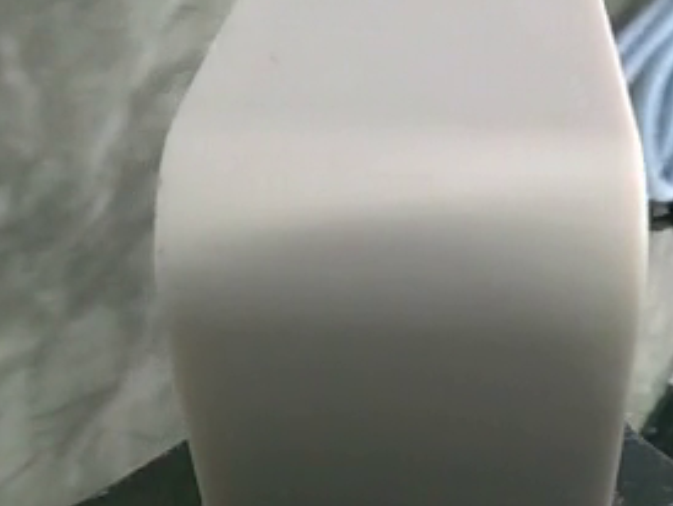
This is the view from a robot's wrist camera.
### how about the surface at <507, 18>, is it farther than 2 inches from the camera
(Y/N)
Y

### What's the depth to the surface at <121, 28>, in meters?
0.174 meters

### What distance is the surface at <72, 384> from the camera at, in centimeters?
18.8 centimeters

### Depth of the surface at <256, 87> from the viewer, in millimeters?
70 millimeters

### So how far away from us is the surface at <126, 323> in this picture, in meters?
0.194 meters

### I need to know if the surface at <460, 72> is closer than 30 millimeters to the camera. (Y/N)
N

